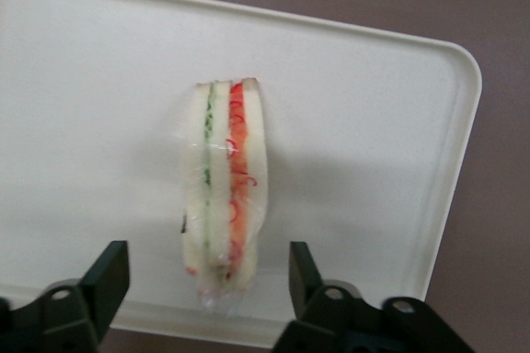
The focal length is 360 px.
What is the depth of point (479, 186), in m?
0.286
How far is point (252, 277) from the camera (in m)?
0.234
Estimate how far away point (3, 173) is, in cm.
27.8
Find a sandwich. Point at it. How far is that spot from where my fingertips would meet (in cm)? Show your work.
Where the fingertips would meet: at (211, 253), depth ≈ 16.3 cm
Sandwich: at (222, 199), depth ≈ 22.4 cm
Forward = object depth - fingertip depth = 22.4 - 16.3 = 6.1 cm
Right of the fingertips ≈ 0.2 cm
Down from the fingertips ≈ -1.5 cm
Distance = sqrt(forward^2 + right^2 + down^2) = sqrt(6.1^2 + 0.2^2 + (-1.5)^2) = 6.3 cm
